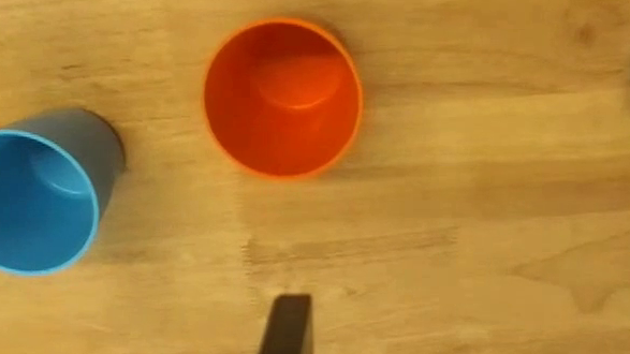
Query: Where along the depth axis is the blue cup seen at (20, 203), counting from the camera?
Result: 0.467 m
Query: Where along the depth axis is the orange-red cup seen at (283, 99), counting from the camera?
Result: 0.460 m
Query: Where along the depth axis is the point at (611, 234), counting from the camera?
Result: 0.477 m
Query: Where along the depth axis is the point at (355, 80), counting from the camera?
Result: 0.382 m
